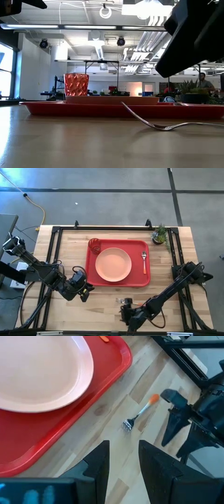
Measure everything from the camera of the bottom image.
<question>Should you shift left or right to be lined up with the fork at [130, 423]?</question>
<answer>right</answer>
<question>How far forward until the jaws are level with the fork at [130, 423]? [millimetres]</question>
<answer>about 249 mm</answer>
